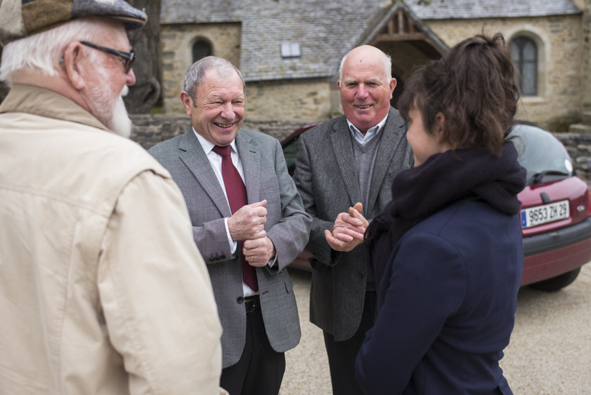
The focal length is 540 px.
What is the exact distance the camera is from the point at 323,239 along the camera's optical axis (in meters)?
2.51

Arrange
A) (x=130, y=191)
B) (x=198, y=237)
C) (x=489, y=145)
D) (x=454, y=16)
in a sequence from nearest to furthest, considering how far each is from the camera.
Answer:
(x=130, y=191)
(x=489, y=145)
(x=198, y=237)
(x=454, y=16)

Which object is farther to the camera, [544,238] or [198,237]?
[544,238]

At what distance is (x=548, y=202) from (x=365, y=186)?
2.54 metres

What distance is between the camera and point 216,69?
7.58ft

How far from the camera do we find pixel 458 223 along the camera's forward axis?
140 cm

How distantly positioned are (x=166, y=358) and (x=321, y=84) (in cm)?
1676

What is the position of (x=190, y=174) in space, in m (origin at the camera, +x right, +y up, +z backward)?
(-0.44, 0.10, -2.28)

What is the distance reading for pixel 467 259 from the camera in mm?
1360

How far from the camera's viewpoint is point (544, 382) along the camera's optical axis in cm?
357

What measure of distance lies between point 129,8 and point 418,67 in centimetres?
86

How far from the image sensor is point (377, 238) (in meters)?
1.73

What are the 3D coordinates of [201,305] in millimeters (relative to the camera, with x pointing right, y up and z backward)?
(-209, -240, -1202)

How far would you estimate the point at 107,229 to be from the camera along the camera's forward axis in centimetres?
114

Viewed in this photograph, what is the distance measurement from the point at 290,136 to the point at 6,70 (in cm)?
399

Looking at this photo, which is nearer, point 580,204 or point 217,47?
point 580,204

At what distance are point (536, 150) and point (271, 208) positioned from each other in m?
3.24

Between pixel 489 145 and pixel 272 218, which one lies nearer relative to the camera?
pixel 489 145

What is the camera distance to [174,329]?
3.80ft

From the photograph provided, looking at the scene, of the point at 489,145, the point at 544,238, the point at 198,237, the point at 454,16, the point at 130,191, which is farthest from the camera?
the point at 454,16

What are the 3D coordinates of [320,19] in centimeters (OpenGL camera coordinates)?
(85, 613, -1842)

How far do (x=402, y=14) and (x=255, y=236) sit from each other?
16520mm

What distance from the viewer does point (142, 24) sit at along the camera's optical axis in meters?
1.38
